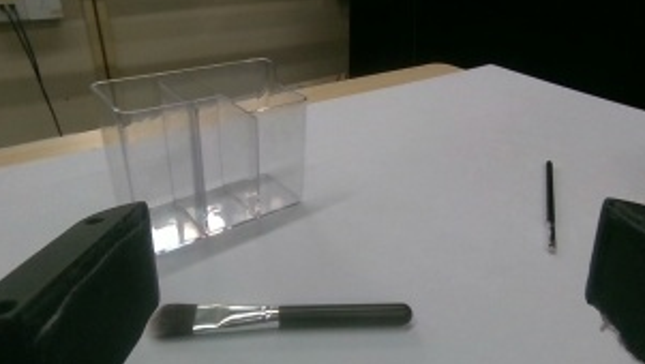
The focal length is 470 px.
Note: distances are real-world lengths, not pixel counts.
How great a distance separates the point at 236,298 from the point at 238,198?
7.7 centimetres

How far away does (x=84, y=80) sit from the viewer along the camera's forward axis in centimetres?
140.0

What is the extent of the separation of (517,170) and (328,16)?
5.360 ft

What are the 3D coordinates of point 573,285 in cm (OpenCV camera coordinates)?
(16.2, 6.7, 29.7)

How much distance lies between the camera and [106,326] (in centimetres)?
7.2

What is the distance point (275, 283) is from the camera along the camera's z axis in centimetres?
28.7

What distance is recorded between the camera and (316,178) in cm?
40.2

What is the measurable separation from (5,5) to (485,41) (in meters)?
1.297

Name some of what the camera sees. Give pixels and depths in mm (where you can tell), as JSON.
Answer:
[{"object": "thick black makeup brush", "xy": [286, 317], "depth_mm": 255}, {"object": "thin black brush", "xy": [549, 202], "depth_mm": 380}, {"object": "clear plastic organizer", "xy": [202, 150]}]

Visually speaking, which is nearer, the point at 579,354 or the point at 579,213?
the point at 579,354

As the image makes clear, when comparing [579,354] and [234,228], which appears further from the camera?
[234,228]

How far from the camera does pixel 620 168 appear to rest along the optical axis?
17.61 inches

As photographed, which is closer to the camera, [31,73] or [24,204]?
[24,204]

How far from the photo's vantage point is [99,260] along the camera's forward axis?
7.2 cm

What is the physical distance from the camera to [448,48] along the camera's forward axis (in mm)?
1488

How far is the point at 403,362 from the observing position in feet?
0.786

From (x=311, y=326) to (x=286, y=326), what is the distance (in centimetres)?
1.4

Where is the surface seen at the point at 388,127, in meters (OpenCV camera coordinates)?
(0.073, -0.060, 0.509)
